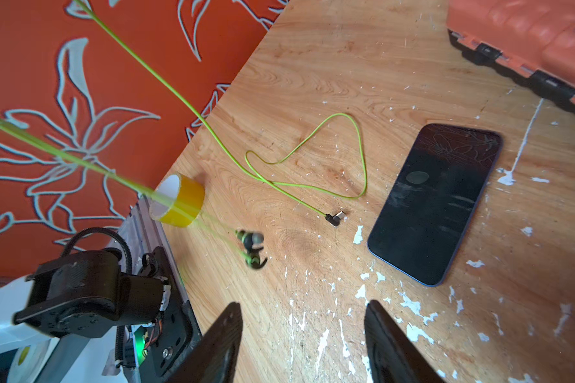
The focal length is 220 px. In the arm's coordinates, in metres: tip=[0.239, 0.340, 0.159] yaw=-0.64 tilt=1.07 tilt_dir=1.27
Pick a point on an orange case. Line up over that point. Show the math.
Orange case: at (545, 37)
Going straight down, the gripper lands at: (384, 317)
Offset right in the picture ≈ 0.166 m
Offset up in the picture ≈ 0.177 m
Picture right, in the arm's axes = (cos(yaw), sin(yaw)) = (cos(-0.64), sin(-0.64)) = (0.802, -0.597)
Picture up, in the arm's axes = (-sin(yaw), cos(yaw)) = (0.597, 0.802)
Move = offset right × picture right + offset up × picture up = 0.166 × (0.802, -0.597) + 0.177 × (0.597, 0.802) = (0.239, 0.043) m
New position = tip + move = (0.239, 0.340) + (0.239, 0.043) = (0.478, 0.383) m
Distance to move = √(0.239² + 0.043²) = 0.243 m
Lined up already (within 0.02 m)? 0.243 ≥ 0.02, so no
